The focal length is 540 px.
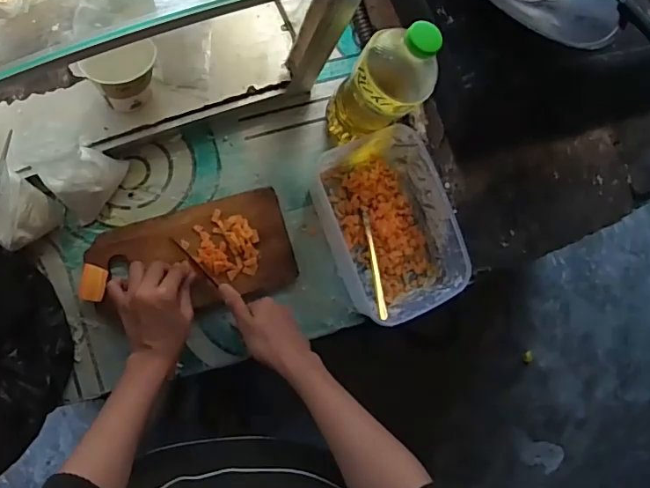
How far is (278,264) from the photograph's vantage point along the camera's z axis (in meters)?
0.617

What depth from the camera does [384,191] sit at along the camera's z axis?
2.156 ft

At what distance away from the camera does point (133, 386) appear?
0.461 m

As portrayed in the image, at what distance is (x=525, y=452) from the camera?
61.18 inches

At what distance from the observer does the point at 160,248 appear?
0.584 m

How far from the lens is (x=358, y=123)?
59.3 cm

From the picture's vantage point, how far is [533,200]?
716 mm

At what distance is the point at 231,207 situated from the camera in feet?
1.990

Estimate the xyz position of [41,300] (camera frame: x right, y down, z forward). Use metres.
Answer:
(-0.311, 0.066, 0.539)

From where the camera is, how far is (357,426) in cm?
43.9
